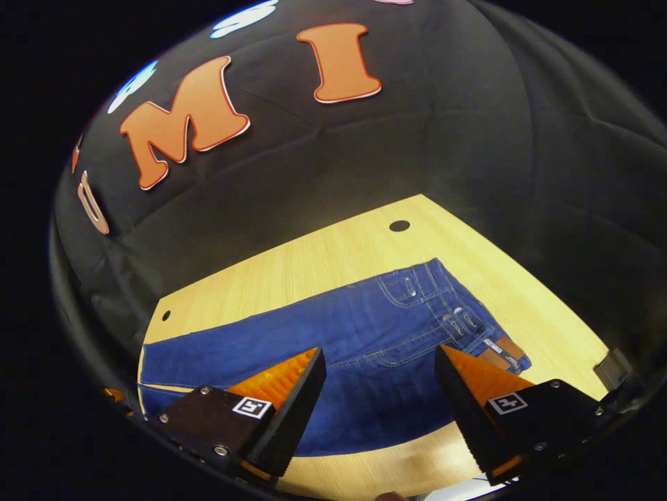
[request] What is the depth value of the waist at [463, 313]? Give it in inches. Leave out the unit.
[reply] 10.5
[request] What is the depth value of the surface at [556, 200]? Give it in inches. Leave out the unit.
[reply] 16.4
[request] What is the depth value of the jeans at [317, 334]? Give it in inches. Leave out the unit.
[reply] 13.6
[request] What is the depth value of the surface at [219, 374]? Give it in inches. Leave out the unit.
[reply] 13.1
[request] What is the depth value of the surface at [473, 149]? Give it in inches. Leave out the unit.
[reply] 20.1
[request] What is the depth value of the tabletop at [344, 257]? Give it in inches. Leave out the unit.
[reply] 20.6
